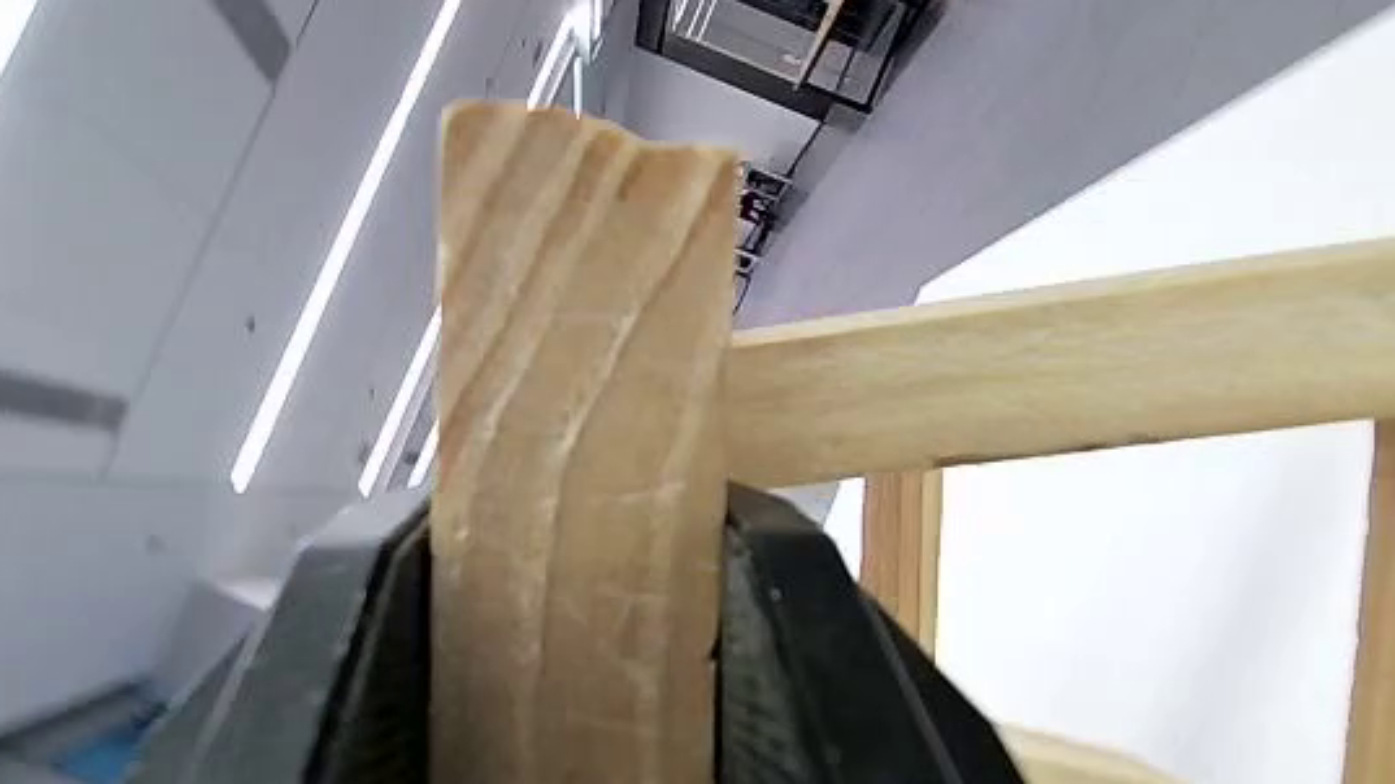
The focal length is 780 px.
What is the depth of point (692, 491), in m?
0.078
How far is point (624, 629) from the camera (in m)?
0.077
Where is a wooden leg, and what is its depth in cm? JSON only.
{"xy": [588, 237], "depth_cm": 8.0}
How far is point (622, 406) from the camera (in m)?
0.079
